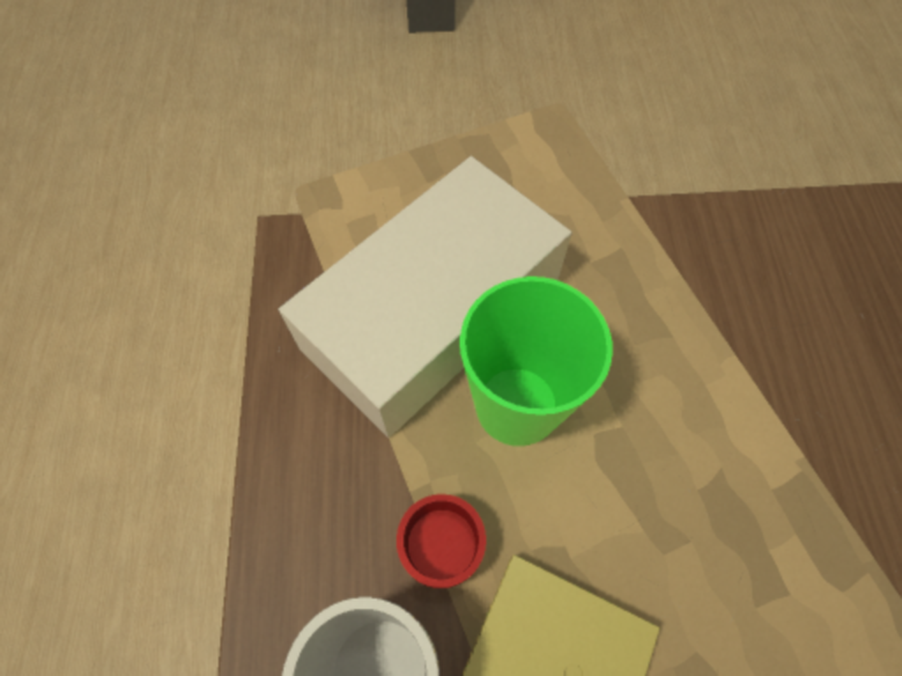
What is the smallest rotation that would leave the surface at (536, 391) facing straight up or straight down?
1°
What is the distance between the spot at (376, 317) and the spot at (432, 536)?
0.14 meters
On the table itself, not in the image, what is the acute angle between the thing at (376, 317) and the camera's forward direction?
45°
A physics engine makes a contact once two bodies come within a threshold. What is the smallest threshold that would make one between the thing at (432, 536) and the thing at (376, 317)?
0.05 meters
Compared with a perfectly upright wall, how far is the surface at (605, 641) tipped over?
90°
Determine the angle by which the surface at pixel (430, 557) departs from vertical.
90°
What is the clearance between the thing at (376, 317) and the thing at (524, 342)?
0.01 meters
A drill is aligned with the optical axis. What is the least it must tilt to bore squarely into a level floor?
26°
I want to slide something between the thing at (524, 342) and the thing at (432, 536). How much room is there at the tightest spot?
0.05 meters
